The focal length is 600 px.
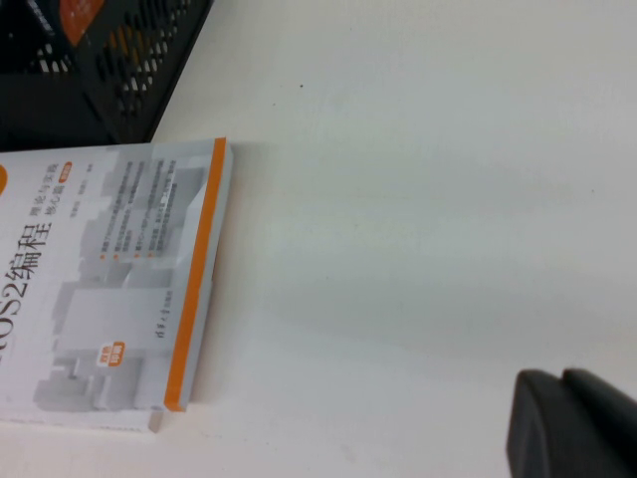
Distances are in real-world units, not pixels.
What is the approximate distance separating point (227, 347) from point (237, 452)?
61 mm

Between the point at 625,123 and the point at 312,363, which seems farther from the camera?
the point at 625,123

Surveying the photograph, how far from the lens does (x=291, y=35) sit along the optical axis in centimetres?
50.0

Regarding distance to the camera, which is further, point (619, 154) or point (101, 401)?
point (619, 154)

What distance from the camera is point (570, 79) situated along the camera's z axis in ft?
1.395

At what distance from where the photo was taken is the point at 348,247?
0.374 meters

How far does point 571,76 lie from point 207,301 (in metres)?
0.296

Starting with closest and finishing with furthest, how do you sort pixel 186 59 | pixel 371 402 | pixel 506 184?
pixel 371 402, pixel 506 184, pixel 186 59

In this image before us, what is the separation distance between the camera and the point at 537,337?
324 millimetres

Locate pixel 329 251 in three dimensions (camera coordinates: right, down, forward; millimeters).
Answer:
(8, -1, 375)

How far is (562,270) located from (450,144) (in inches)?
4.56

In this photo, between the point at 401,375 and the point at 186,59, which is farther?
the point at 186,59

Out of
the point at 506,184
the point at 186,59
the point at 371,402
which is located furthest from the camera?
the point at 186,59

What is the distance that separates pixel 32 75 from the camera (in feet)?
1.240

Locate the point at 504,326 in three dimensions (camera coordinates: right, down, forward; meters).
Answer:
(0.102, 0.040, 0.330)

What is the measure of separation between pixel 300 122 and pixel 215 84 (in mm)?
87

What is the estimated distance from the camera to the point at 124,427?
1.057 ft

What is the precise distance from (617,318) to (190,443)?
236 millimetres

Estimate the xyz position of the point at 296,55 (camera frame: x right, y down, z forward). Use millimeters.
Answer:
(-16, -158, 485)

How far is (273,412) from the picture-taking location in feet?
1.059

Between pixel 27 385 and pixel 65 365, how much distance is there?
2.2 centimetres

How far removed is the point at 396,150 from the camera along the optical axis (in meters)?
0.413

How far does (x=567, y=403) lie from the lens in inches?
3.91
